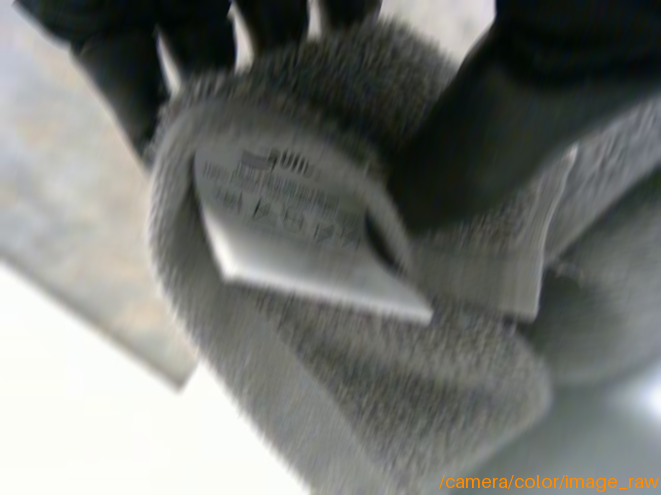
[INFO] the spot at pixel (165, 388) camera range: 64 centimeters
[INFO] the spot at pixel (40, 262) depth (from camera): 60 centimeters
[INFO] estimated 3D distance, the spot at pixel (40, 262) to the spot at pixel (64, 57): 30 centimeters
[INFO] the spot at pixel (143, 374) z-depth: 63 centimeters
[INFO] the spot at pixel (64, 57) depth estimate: 56 centimeters
